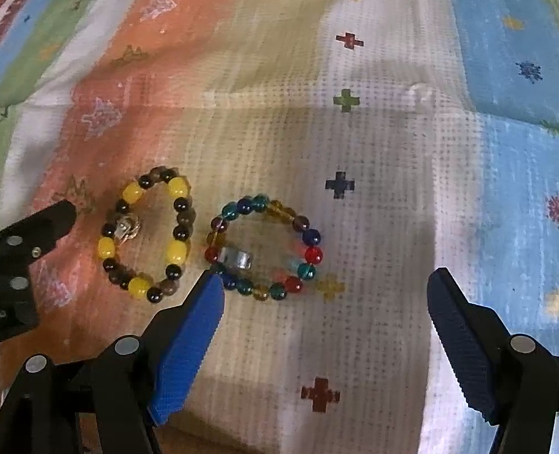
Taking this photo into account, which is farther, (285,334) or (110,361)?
(285,334)

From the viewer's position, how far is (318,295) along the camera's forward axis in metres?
0.180

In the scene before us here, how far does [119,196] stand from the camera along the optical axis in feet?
0.725

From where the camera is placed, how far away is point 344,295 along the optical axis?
17.7 cm

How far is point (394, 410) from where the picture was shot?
5.98 inches

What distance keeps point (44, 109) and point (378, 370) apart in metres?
0.335

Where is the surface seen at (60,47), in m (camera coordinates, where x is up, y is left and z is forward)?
(0.182, 0.249, 0.286)

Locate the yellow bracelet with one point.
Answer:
[149, 236]

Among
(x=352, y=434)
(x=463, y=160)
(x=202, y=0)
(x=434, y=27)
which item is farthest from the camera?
(x=202, y=0)

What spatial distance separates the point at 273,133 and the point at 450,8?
18.7cm

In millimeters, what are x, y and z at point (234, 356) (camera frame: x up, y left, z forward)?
(-70, 26, 180)

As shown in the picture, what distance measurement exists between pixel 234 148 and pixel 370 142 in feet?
0.275

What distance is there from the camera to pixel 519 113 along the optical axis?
0.601 ft

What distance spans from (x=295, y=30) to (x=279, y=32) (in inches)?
0.48

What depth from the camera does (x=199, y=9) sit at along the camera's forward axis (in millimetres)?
263

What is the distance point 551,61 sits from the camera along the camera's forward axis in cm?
19.1

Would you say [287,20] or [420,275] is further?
[287,20]

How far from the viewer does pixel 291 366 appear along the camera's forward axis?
0.173m
